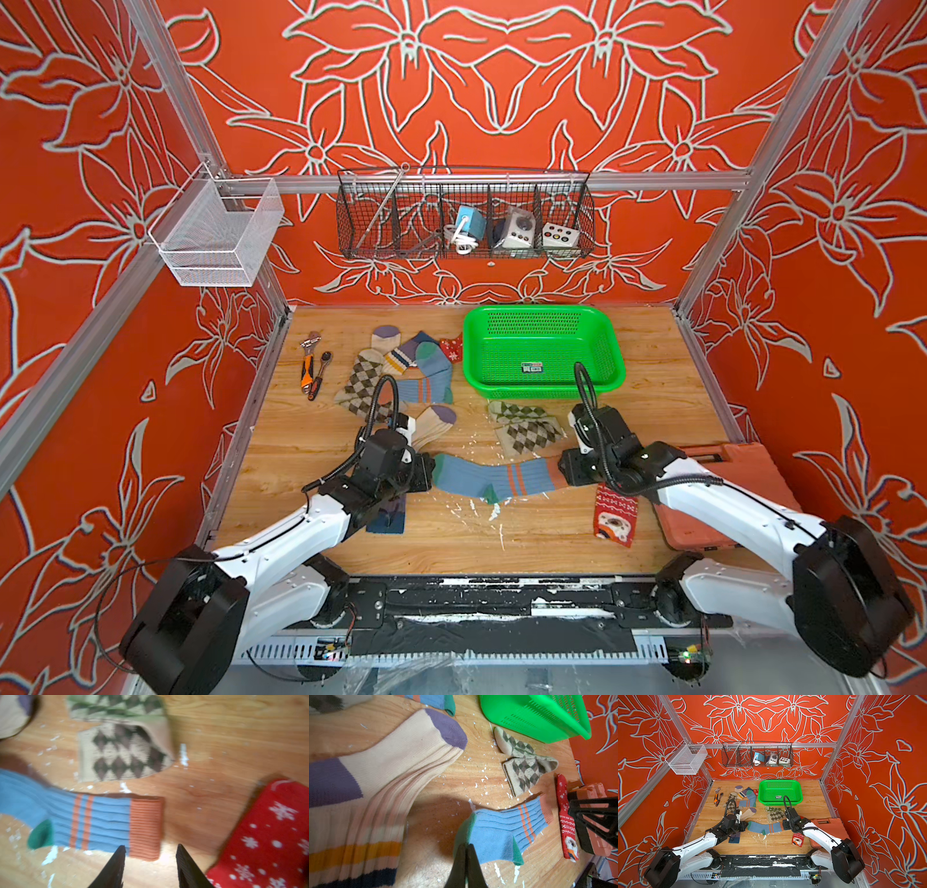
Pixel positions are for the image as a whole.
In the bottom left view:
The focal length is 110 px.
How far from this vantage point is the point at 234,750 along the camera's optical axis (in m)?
0.130

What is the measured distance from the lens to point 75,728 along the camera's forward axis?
172 millimetres

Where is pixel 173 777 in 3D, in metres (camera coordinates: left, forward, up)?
(-0.029, 0.142, 0.015)

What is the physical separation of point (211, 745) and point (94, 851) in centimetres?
20.8

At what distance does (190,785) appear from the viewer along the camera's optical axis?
138 millimetres

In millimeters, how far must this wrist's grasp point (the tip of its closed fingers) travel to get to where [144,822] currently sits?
51

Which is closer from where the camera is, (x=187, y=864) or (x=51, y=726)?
(x=187, y=864)

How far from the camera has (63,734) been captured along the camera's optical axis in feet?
0.576

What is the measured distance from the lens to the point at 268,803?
0.116 meters

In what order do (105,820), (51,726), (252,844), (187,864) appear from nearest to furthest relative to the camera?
(187,864)
(252,844)
(105,820)
(51,726)

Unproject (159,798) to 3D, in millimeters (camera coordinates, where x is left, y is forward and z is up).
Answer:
(-12, 144, -12)

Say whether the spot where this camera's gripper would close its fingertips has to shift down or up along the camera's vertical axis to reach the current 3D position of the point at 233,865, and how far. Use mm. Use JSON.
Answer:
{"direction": "down", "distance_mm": 26}

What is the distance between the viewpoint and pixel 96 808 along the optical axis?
156 mm

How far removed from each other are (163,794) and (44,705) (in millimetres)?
248

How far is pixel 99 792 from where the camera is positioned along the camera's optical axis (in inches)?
6.29

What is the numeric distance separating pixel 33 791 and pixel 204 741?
265 mm

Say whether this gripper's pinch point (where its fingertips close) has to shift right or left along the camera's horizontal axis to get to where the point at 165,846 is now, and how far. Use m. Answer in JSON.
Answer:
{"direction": "right", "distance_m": 0.018}

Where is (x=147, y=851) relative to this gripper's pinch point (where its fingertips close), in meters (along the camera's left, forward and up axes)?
(0.006, 0.045, -0.025)

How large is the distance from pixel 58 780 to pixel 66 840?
87mm

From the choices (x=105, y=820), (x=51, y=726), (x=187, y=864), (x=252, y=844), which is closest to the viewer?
(x=187, y=864)

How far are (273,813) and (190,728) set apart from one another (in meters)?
0.128

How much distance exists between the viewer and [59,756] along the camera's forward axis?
0.175m

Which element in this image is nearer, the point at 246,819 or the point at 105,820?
the point at 246,819

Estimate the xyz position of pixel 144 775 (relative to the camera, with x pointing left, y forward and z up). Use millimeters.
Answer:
(9, 148, 17)

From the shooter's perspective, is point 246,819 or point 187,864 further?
point 246,819

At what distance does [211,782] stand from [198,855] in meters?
0.084

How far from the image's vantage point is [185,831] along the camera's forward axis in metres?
0.136
